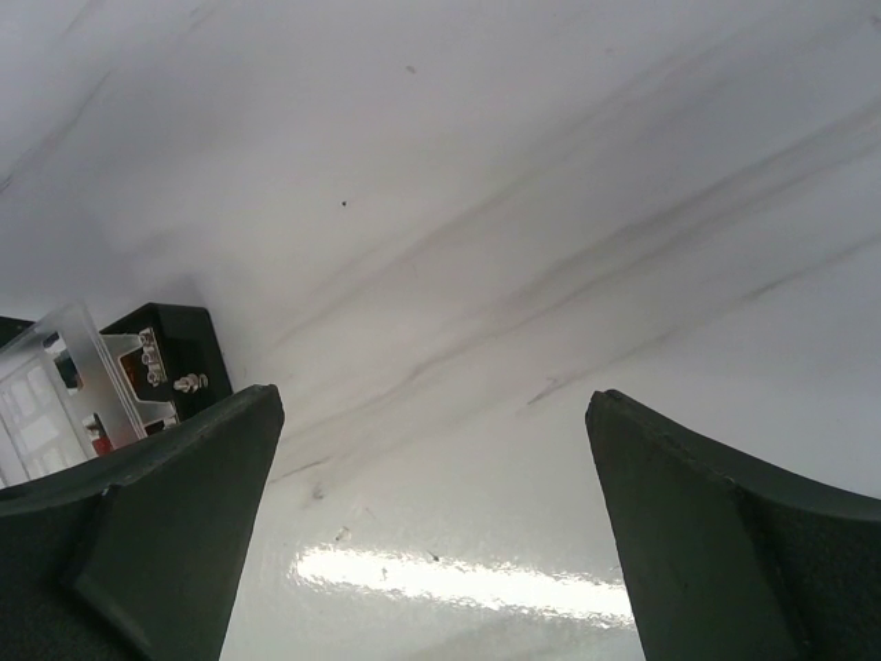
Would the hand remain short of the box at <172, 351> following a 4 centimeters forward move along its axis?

yes

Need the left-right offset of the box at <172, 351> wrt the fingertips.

Close to 132 millimeters left.

